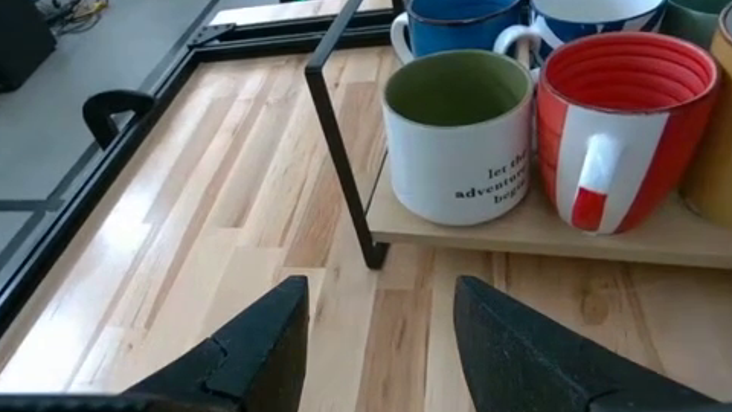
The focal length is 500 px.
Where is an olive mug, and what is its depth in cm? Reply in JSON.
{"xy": [458, 133], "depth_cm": 29.0}
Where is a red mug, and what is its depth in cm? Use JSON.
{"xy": [622, 127], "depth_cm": 24.8}
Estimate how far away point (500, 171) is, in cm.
31.4
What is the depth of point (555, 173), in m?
0.30
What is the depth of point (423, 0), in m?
0.39
